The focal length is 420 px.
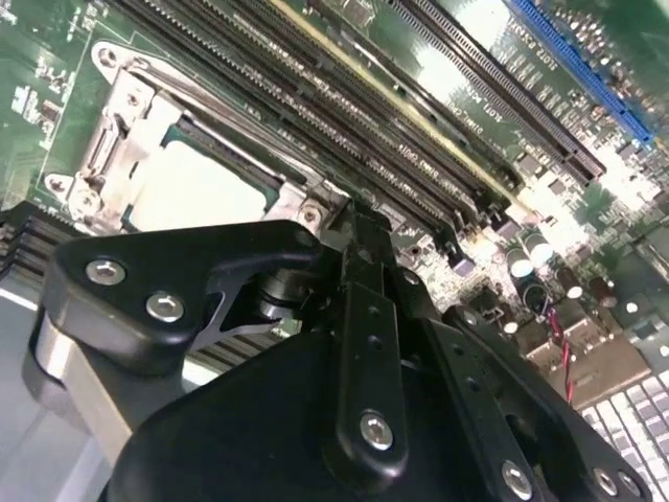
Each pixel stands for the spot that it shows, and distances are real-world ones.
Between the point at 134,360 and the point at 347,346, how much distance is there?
3.8cm

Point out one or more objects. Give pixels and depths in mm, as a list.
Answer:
- cpu (192, 188): 147 mm

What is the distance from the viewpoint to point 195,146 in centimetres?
13.9

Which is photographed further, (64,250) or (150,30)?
(150,30)

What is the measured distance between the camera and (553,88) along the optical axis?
130 millimetres

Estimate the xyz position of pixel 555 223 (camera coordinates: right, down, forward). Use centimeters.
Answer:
(8.5, -0.9, 15.7)

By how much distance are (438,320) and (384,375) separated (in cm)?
4.1

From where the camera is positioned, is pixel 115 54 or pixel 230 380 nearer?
pixel 230 380

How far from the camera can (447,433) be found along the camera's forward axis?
0.252 ft

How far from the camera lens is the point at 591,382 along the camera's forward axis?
0.548 ft

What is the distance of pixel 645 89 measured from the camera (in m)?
0.090

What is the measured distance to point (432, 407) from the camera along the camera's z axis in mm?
84

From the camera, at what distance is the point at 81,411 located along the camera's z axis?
0.072 metres

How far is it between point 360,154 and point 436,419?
91mm

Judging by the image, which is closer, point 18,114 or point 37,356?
point 37,356

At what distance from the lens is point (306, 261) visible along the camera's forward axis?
0.378 feet

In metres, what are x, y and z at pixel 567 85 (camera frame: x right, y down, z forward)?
(0.074, -0.051, 0.129)

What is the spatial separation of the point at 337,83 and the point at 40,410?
0.169 m
